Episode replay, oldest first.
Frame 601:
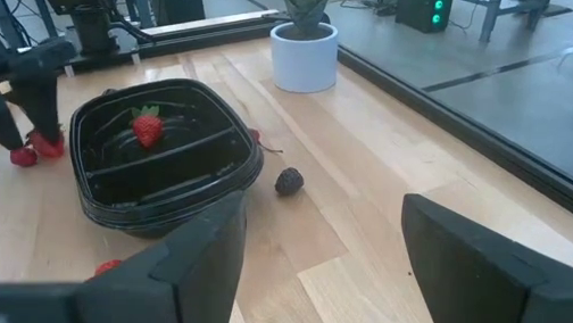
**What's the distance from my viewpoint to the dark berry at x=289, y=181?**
About 34.8 centimeters from the camera.

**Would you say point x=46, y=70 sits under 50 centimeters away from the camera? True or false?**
True.

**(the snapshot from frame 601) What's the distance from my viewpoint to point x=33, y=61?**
Roughly 34.9 centimeters from the viewpoint.

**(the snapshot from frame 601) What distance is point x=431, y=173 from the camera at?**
That's 37.5 centimeters.

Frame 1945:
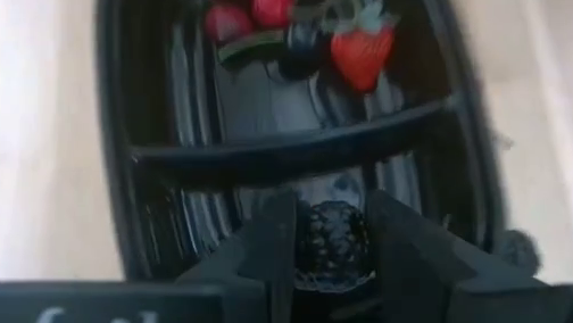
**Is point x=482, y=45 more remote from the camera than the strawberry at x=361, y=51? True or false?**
True.

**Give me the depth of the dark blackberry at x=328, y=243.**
9.8 centimeters or so.

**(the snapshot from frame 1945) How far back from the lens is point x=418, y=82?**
About 18.4 centimeters.

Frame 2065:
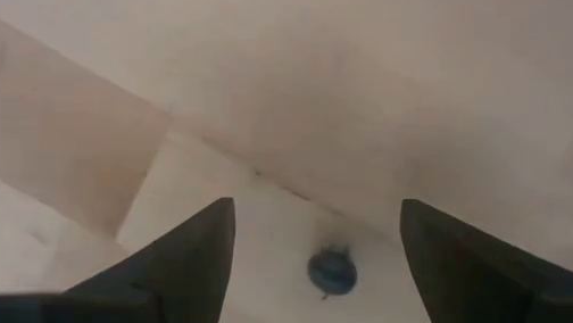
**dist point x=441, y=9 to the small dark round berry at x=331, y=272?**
My estimate is 8.7 centimeters.

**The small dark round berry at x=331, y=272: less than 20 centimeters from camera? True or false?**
True.

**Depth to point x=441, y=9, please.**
Maybe 10.5 centimeters.

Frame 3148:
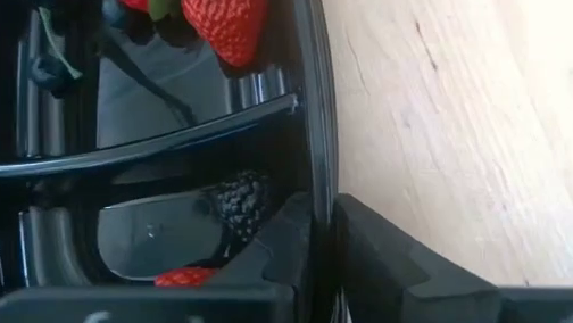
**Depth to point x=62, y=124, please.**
Roughly 15.5 centimeters.

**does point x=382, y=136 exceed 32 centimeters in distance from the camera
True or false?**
False.

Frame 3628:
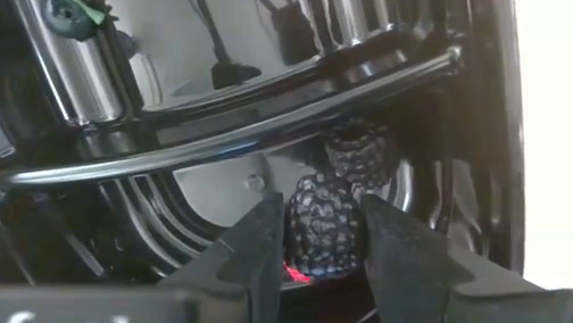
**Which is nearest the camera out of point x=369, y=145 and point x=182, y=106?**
Going with point x=369, y=145.

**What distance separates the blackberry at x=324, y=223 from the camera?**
Approximately 9.9 centimeters.

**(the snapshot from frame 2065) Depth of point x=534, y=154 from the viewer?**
11.0 centimeters from the camera.

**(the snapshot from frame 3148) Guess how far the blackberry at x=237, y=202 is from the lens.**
I'd estimate 12.7 centimeters.

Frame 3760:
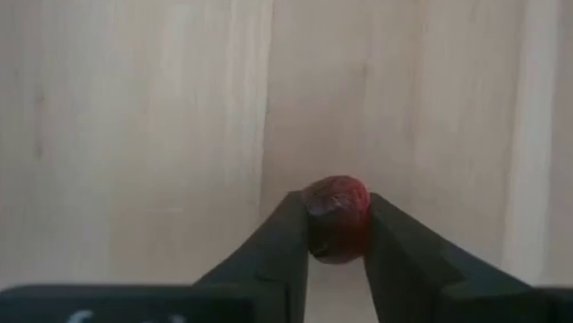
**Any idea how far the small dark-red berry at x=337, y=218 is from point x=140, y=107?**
That's roughly 7.3 centimeters.

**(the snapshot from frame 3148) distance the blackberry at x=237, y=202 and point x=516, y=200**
About 9.5 centimeters apart.

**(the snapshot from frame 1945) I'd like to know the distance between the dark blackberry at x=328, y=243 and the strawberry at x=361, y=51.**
That's roughly 11.7 centimeters.

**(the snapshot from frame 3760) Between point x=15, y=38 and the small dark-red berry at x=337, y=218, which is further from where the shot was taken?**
It would be point x=15, y=38.

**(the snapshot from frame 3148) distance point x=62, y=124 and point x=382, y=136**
Roughly 13.2 centimeters.

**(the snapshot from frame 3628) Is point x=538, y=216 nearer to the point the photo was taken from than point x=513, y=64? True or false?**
False.

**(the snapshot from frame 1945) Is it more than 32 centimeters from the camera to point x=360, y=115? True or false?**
False.

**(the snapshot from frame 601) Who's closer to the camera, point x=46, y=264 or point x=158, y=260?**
Point x=158, y=260 is closer.

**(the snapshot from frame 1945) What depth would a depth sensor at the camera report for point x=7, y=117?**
About 19.4 centimeters.

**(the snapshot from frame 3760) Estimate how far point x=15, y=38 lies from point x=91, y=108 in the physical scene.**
That's roughly 3.4 centimeters.

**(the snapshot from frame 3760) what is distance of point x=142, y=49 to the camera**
Approximately 12.0 centimeters.

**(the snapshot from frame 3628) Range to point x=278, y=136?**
10.5 centimeters from the camera.

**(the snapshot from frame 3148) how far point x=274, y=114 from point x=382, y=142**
About 4.9 centimeters apart.

